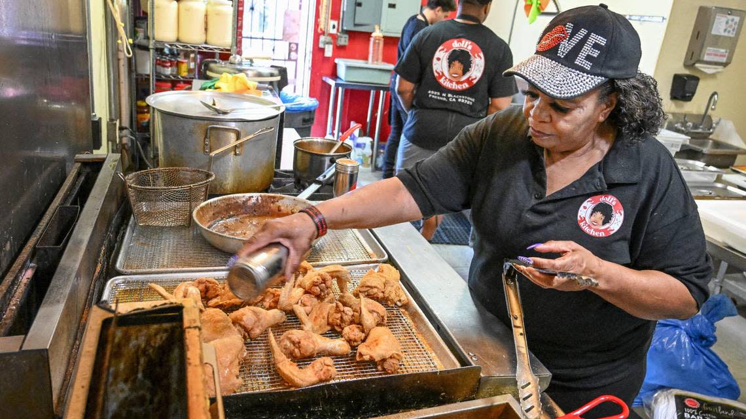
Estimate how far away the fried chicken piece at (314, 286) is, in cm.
155.6
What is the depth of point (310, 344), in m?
1.326
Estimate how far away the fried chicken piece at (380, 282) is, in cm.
157.0
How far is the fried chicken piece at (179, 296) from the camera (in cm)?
141.2
